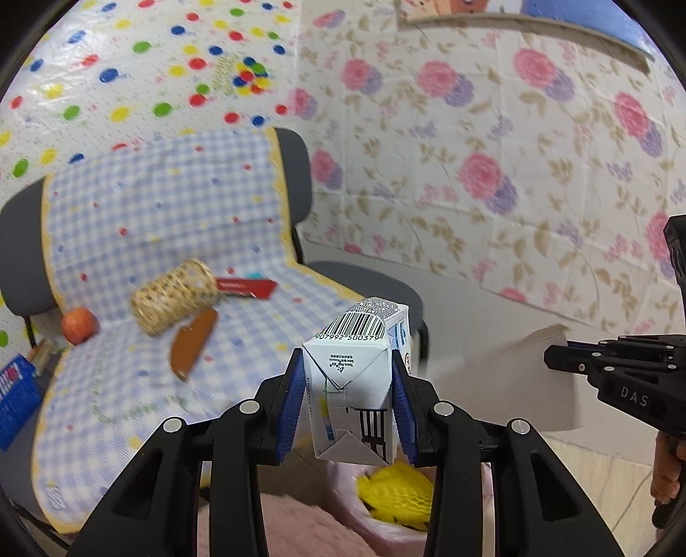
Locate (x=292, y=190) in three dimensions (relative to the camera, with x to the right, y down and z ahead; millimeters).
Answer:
(-125, -242, 587)

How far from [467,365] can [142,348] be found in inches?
31.06

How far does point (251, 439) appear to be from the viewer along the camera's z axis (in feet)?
0.212

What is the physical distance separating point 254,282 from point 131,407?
0.339m

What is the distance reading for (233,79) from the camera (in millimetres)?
545

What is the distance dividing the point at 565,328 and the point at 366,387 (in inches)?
25.77

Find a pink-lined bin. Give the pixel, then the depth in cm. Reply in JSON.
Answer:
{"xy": [343, 497], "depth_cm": 30.1}

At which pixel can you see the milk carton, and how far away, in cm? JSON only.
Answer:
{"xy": [358, 377], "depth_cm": 10.4}

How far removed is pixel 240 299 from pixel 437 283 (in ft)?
1.640

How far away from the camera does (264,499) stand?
18.5 centimetres

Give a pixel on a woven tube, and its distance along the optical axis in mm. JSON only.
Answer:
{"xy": [173, 296], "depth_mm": 324}

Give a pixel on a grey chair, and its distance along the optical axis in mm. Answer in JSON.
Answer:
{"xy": [296, 172], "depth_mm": 586}

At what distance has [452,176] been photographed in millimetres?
559

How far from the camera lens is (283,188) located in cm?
57.2

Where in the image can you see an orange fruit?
(79,326)

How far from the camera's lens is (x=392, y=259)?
0.757 metres

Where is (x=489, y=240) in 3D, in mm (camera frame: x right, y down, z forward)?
(342, -123, 555)

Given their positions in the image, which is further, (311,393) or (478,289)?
(478,289)

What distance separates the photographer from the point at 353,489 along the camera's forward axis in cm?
32.7

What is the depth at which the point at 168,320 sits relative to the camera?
31.6 centimetres

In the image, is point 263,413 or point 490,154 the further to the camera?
point 490,154

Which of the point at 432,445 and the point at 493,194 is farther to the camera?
the point at 493,194

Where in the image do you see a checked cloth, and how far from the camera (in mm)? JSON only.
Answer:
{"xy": [128, 206], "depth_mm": 361}
